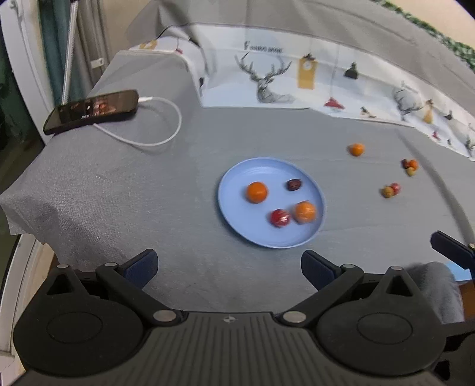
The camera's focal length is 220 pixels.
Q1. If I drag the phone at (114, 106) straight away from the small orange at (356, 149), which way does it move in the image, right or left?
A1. left

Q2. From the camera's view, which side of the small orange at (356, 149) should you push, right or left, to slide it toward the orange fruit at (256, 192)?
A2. right

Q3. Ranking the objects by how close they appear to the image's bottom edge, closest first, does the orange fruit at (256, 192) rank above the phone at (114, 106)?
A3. yes

